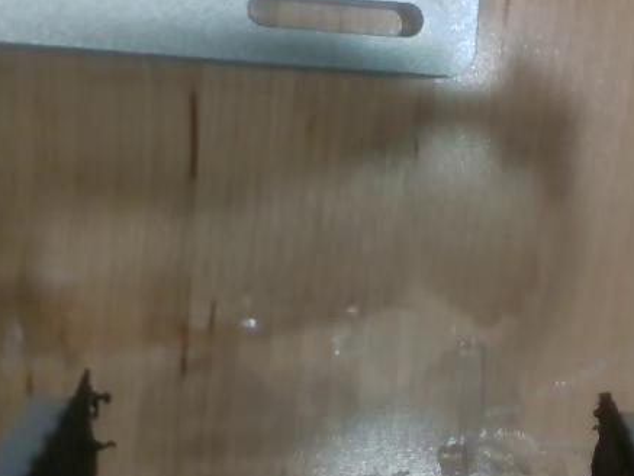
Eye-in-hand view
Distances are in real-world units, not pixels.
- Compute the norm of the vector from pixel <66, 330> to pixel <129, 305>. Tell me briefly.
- Close to 1.3 centimetres.
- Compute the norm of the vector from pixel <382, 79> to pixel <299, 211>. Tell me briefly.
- Close to 3.1 centimetres.
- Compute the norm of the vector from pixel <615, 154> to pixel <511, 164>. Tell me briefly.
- Close to 2.2 centimetres.
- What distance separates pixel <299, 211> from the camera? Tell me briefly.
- It's roughly 17.3 centimetres from the lens.
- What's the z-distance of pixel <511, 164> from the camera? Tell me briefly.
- I'd estimate 17.7 centimetres.
